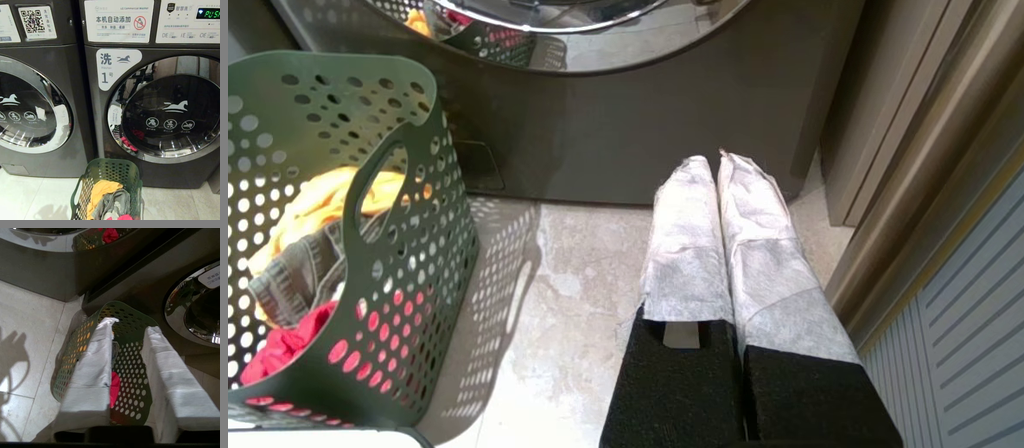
How much farther into the scene does the point at column 577, row 282 lie than the point at column 447, row 51, in centimeters? Round it. Answer in JSON. -> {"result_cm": 20}
The basket seen at column 285, row 142 is how far from the camera, in centimeters? Round it. Answer in JSON. -> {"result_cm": 75}
I'm trying to tell which is farther from the camera, the point at column 342, row 9 or the point at column 574, row 402. Answer in JSON. -> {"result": "point at column 574, row 402"}
how far apart the point at column 547, row 140 and the basket seen at column 285, row 142
[centimeters] Round it. Answer in JSON. -> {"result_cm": 34}
